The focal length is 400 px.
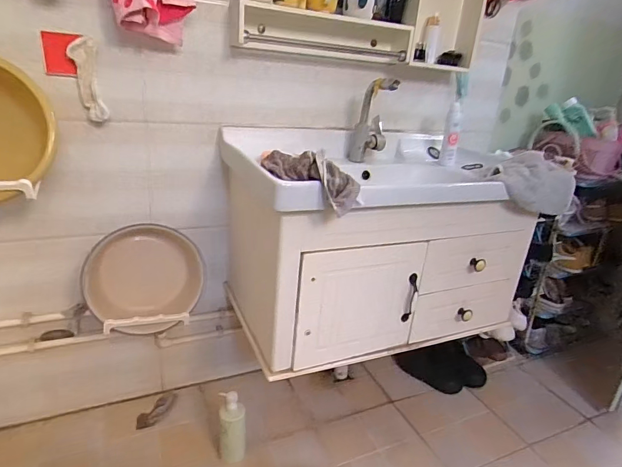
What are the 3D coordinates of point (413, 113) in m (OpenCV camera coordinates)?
(0.341, -0.396, 1.337)

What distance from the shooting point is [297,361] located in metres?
0.934

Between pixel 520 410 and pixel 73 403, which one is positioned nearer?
pixel 73 403

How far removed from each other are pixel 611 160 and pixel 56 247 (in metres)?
1.772

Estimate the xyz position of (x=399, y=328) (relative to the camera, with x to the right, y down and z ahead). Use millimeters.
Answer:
(234, 249, 1061)

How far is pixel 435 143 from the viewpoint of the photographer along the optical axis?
1381mm

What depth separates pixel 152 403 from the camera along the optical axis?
1313mm

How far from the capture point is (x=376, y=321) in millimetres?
1001

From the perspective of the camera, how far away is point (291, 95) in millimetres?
1204

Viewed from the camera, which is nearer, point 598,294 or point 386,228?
point 386,228

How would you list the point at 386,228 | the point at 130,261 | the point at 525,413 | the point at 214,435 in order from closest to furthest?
the point at 386,228
the point at 130,261
the point at 214,435
the point at 525,413

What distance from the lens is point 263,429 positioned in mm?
1209

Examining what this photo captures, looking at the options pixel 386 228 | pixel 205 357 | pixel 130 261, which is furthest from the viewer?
pixel 205 357

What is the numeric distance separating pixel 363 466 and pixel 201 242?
81.6cm

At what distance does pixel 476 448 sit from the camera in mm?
1248

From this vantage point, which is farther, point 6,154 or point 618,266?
point 618,266

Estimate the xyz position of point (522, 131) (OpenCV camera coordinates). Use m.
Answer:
(0.798, -0.383, 1.521)

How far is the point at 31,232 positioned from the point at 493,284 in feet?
3.973

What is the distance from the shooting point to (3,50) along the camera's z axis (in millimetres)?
885

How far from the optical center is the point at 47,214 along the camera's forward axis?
101.6cm

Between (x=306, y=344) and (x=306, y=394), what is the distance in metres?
0.531

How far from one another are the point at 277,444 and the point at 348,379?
0.389 meters

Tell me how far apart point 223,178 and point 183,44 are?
14.04 inches
